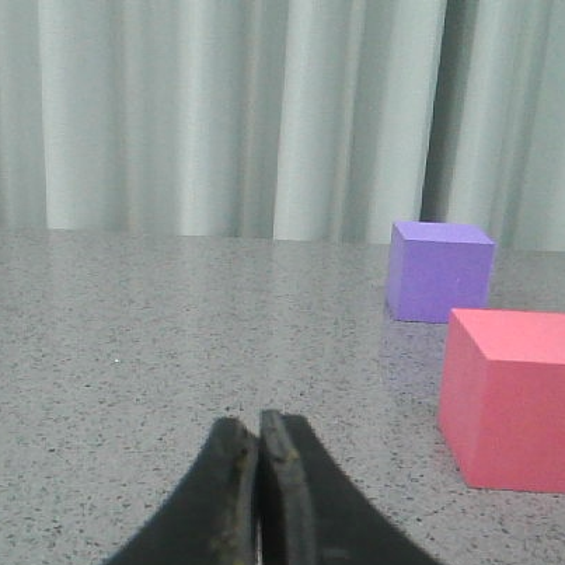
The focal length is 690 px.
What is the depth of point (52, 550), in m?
0.248
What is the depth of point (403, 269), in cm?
47.6
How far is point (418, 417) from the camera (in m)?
0.353
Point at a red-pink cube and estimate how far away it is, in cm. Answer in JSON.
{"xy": [537, 386], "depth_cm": 27.9}
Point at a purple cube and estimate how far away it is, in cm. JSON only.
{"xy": [440, 262], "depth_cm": 47.3}
